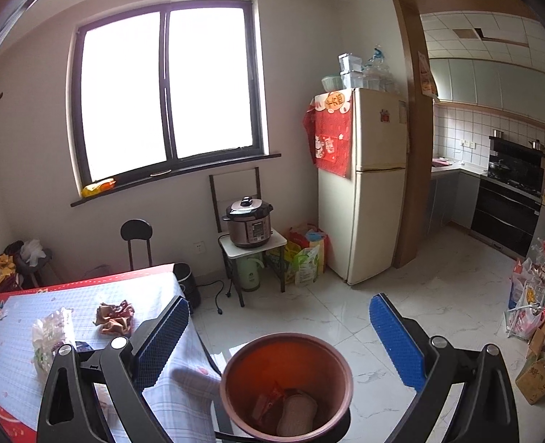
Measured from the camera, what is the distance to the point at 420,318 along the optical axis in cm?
115.7

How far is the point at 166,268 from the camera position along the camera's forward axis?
2.255 feet

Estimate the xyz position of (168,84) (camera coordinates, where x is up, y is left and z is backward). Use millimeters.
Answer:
(966, 724, -1227)

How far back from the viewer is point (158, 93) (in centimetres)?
123.8

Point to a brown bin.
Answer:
(285, 386)

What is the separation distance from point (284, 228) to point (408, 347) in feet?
5.90

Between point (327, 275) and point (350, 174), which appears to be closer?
point (350, 174)

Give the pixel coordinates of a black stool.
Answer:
(136,237)

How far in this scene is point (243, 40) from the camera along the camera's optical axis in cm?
133.1

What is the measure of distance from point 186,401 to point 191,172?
4.470 feet

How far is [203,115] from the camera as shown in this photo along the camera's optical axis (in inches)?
57.08

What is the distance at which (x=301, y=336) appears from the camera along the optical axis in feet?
1.46

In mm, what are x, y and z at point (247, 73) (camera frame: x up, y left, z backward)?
(1155, 199, -1460)

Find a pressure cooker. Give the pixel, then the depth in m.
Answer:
(249, 222), 1.278 m

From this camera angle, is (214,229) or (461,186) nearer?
(214,229)

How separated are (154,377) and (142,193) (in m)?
1.50

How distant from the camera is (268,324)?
4.305 feet

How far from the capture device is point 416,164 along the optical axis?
1.36m

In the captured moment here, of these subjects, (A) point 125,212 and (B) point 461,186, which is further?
(B) point 461,186

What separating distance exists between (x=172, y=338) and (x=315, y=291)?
1.58 m

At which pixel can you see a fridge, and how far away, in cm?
(362, 186), 124.8 cm
